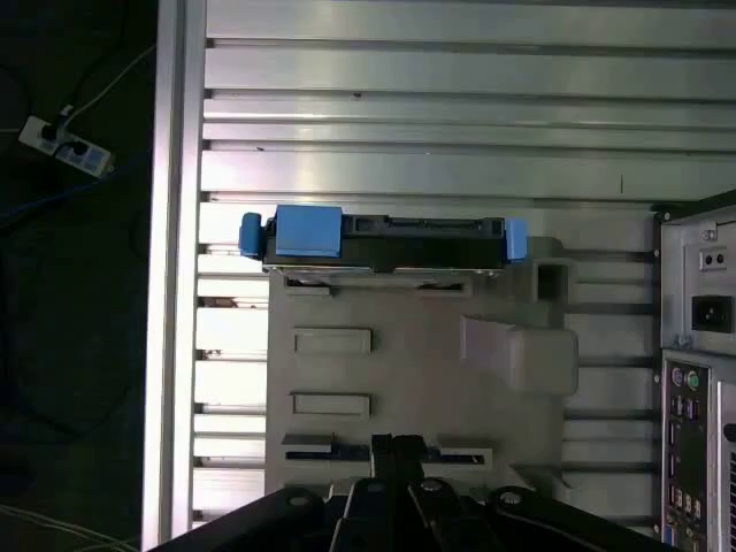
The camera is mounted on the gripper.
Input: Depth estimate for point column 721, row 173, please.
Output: 34.6 cm
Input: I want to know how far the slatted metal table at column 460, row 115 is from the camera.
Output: 34.8 cm
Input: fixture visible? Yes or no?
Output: Yes
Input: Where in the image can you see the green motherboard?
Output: Not in view
